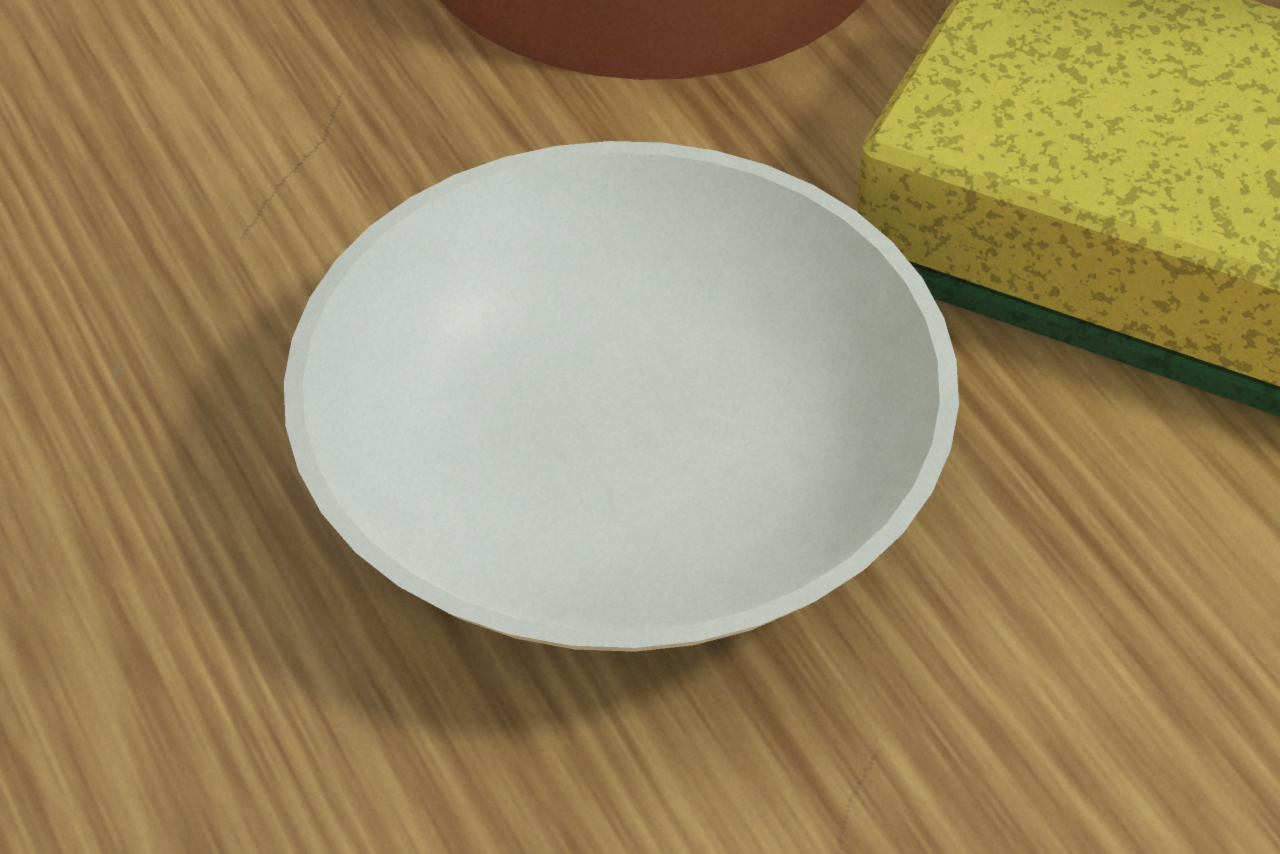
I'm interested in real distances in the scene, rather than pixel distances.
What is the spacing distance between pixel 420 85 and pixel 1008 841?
0.630 ft

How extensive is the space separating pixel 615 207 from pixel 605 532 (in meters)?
0.06

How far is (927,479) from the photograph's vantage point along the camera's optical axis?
361 mm

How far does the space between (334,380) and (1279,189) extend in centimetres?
15.9

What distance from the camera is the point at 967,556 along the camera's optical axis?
1.252ft

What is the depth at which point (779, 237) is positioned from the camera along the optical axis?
0.41m

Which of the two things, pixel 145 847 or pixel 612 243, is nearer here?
pixel 145 847

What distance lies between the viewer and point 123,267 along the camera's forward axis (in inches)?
16.68

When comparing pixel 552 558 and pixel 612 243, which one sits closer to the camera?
pixel 552 558

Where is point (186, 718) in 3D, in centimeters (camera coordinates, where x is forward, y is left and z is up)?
(36.2, 6.9, -4.5)

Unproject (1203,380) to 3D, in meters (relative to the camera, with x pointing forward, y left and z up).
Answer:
(0.401, -0.096, 0.008)

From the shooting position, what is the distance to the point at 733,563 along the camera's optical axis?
14.76 inches

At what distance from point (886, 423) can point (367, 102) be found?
0.429 ft

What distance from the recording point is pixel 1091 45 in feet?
1.36

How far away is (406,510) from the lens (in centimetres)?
37.6

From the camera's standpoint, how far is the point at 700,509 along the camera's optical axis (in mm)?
383

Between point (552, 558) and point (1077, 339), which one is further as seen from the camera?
point (1077, 339)
